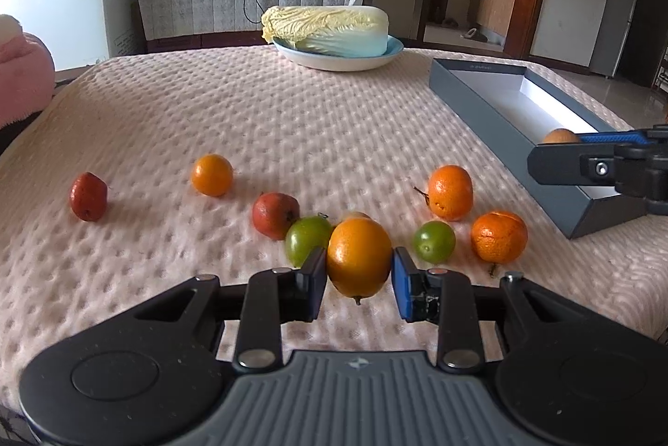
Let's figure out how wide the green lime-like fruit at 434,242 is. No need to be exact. 3 cm.
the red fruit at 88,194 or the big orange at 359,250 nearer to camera The big orange.
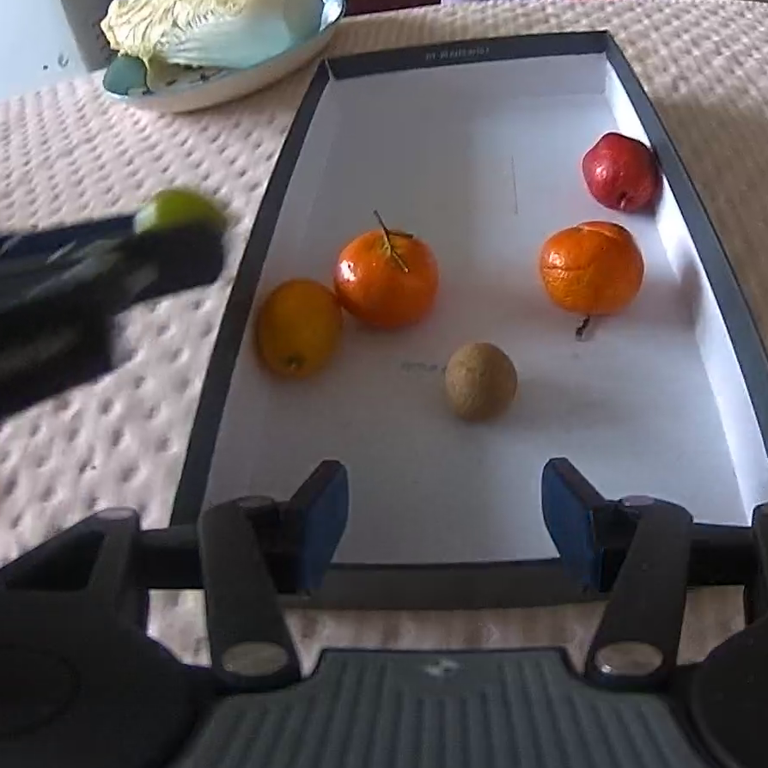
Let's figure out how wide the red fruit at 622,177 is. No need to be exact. 4 cm.
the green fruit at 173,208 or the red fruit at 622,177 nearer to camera The green fruit.
